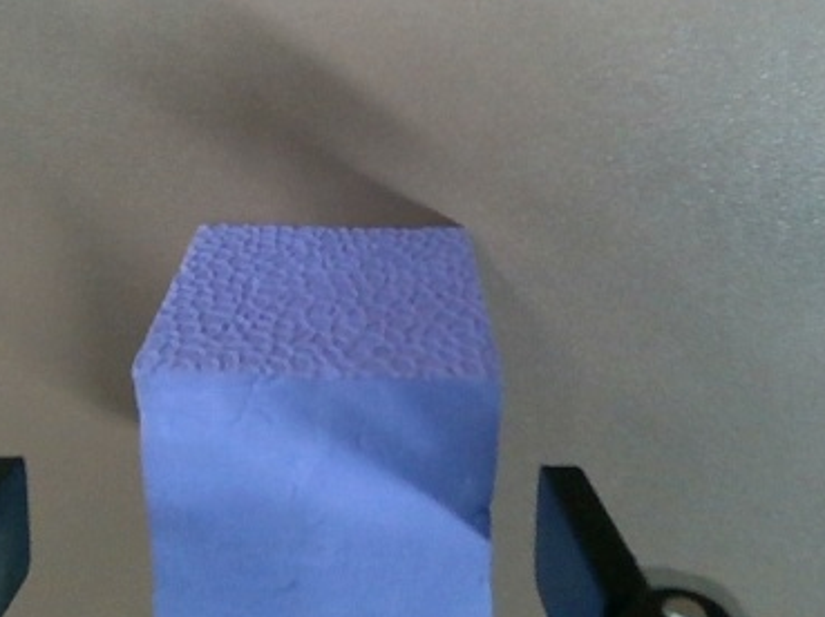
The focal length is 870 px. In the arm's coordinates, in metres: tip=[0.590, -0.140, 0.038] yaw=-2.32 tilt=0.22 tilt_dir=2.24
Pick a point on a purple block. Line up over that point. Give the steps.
Purple block: pixel (318, 463)
Going straight down, the gripper lands at: (283, 509)
Offset right in the picture ≈ 0.008 m
Offset up in the picture ≈ 0.022 m
Picture right, in the arm's axes = (cos(yaw), sin(yaw)) = (cos(-2.32), sin(-2.32)) = (-0.681, -0.732)
Picture up, in the arm's axes = (-sin(yaw), cos(yaw)) = (0.732, -0.681)
Move = offset right × picture right + offset up × picture up = 0.008 × (-0.681, -0.732) + 0.022 × (0.732, -0.681) = (0.011, -0.021) m
Goal = tip + move = (0.590, -0.140) + (0.011, -0.021) = (0.601, -0.161) m
Length of the move = √(0.011² + (-0.021)²) = 0.024 m
Lined up already (within 0.02 m)? 0.024 ≥ 0.02, so no
